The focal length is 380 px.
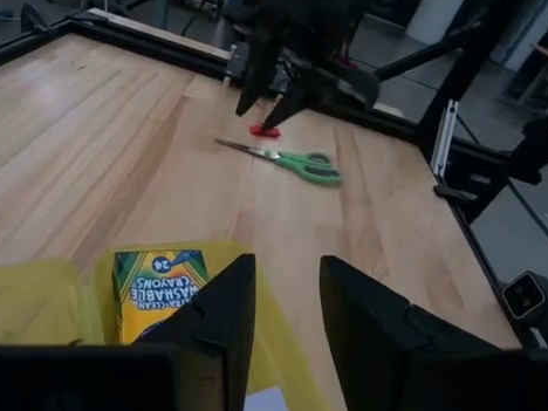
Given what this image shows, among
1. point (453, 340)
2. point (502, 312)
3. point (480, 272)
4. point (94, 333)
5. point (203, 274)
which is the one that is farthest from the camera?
point (480, 272)

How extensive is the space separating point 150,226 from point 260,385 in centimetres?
18.7

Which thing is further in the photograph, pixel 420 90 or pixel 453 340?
pixel 420 90

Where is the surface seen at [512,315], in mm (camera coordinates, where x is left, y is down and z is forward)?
(-274, 127, 444)

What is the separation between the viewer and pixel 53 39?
0.640 metres

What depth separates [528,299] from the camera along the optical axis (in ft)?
1.415

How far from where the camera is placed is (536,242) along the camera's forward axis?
2.645 metres

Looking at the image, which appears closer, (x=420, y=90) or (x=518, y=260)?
(x=518, y=260)

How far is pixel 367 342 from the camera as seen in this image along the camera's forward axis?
0.242 feet

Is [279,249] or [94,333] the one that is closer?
[94,333]

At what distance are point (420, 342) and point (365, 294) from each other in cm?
1.9

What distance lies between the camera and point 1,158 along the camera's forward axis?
1.255 ft

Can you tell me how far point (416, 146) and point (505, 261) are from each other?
1.936 metres

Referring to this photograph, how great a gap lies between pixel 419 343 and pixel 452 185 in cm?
83.2

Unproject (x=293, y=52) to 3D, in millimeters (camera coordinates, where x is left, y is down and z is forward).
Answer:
(-19, -151, 374)

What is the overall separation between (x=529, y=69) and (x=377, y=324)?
5.843 meters

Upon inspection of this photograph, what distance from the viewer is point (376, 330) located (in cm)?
6.9

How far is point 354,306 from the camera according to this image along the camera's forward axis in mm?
78

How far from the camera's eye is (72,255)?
1.051 feet

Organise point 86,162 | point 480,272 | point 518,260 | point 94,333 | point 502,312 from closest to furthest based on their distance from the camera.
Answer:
1. point 94,333
2. point 86,162
3. point 502,312
4. point 480,272
5. point 518,260

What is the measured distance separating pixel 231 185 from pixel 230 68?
0.350 m

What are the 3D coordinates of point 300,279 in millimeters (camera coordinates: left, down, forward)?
(-27, 76, 390)

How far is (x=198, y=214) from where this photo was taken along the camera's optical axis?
0.415 metres
